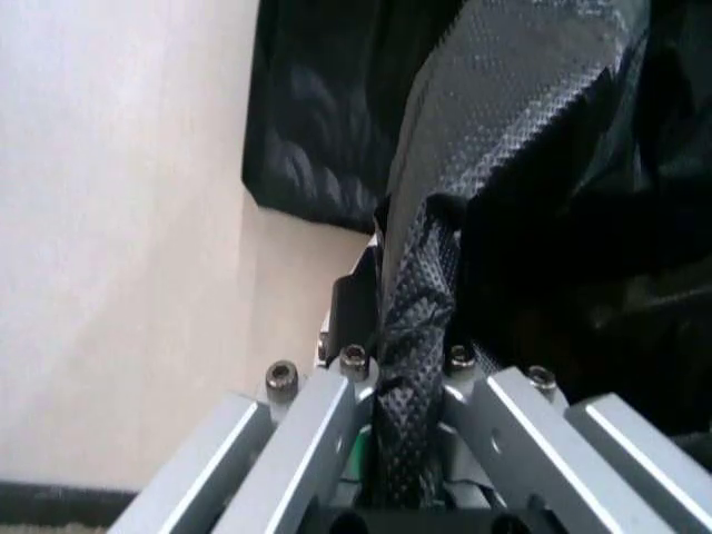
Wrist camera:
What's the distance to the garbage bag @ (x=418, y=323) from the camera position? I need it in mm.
Approximately 92 millimetres.

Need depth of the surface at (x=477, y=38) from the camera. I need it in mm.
Approximately 107 millimetres.

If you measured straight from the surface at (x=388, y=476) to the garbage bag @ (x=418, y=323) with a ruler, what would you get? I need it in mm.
Approximately 30 millimetres.

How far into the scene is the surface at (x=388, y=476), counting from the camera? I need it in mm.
Approximately 89 millimetres.

